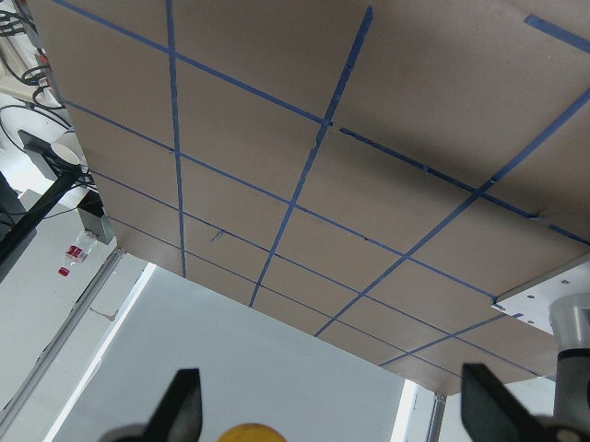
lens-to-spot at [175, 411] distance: 4.6 inches.
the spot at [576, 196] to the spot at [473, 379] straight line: 20.7 inches.
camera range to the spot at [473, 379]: 5.3 inches.
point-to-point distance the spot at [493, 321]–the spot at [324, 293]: 15.9 inches.
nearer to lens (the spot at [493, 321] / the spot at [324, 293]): The spot at [493, 321].
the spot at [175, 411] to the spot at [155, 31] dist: 23.0 inches.
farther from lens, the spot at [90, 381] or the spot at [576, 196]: The spot at [90, 381].
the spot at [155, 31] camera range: 23.0 inches.
